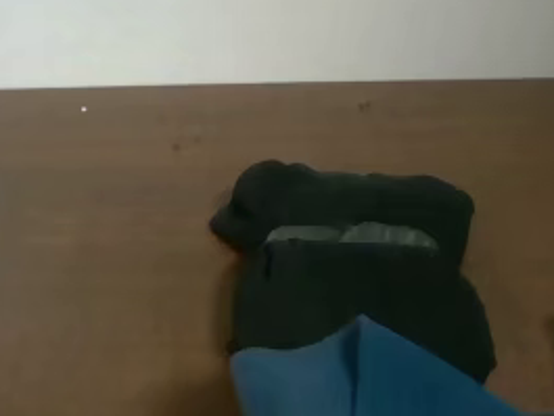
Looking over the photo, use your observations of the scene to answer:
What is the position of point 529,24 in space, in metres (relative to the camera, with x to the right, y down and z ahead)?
(0.215, -0.160, 0.610)

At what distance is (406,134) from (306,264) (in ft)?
0.777

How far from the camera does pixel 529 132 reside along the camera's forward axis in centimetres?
55.5

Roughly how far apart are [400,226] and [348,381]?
16.2 cm

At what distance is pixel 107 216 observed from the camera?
0.436m

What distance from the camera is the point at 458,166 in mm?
507

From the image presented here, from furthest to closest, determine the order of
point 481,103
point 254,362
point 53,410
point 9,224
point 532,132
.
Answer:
point 481,103 → point 532,132 → point 9,224 → point 53,410 → point 254,362

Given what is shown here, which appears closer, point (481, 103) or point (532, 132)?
point (532, 132)

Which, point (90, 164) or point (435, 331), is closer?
point (435, 331)

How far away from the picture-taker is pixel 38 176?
0.476 m

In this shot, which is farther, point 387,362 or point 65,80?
point 65,80

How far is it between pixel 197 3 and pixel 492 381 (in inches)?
15.23

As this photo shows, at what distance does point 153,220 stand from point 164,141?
0.107 metres

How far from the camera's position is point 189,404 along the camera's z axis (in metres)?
0.316

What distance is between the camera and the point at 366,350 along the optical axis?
0.782 feet

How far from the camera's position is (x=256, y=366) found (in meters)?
0.231

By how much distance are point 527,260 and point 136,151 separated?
0.277 metres

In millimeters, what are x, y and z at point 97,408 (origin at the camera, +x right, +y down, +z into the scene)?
(-83, 92, 309)

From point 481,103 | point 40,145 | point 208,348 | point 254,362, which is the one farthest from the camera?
point 481,103

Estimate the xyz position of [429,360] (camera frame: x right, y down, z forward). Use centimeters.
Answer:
(4.9, 5.0, 23.7)

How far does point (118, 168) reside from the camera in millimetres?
488

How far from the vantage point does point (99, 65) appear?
59.9 cm

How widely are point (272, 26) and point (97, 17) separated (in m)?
0.155
